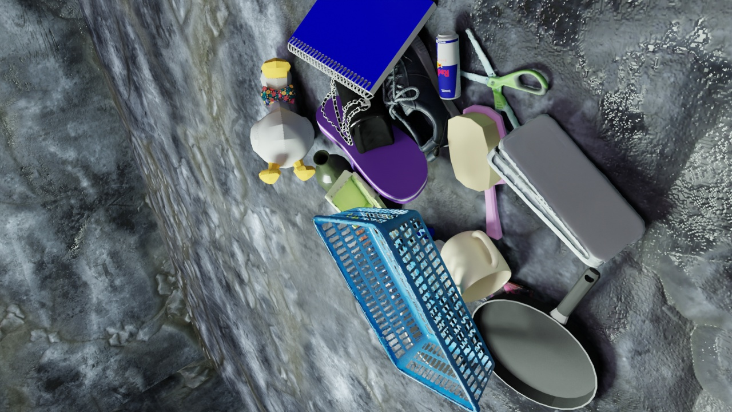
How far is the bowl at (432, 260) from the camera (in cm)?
97.5
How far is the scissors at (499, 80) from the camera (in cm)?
75.2
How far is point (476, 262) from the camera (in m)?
0.826
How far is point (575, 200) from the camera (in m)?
0.658
